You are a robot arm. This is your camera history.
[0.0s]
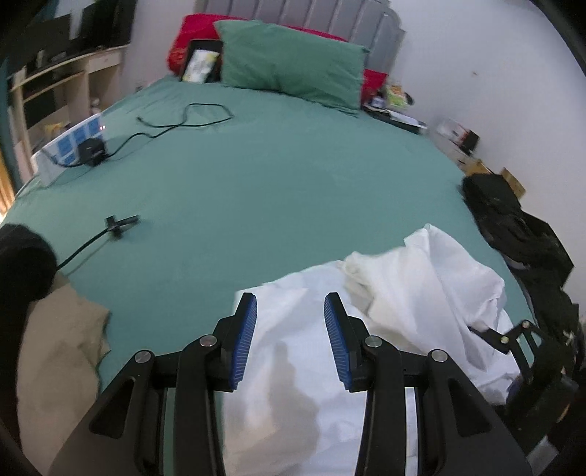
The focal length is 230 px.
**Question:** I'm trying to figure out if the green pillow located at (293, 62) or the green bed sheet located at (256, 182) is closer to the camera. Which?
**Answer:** The green bed sheet.

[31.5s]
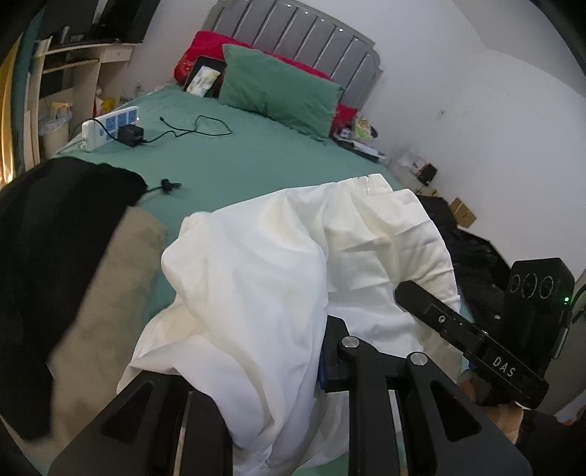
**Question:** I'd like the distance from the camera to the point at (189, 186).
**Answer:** 39.2 cm.

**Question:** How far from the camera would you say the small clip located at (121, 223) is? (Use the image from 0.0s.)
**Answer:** 20.9 cm.

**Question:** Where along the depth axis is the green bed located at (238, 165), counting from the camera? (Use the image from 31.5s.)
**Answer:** 53.4 cm.

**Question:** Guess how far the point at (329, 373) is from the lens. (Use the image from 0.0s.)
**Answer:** 16.6 cm.

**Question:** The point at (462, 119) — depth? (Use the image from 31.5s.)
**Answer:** 169.7 cm.

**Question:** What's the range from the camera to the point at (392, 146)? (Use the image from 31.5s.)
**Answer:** 207.4 cm.

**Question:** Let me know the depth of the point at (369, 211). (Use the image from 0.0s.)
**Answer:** 36.3 cm.

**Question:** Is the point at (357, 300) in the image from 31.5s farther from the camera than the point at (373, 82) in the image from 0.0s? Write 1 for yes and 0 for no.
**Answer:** 0

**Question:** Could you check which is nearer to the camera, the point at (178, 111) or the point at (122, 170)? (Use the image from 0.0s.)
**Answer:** The point at (122, 170).

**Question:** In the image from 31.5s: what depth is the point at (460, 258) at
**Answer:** 62.8 cm.

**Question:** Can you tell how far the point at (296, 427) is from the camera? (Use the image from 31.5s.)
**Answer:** 6.0 cm.

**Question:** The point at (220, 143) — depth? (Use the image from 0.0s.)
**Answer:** 40.6 cm.

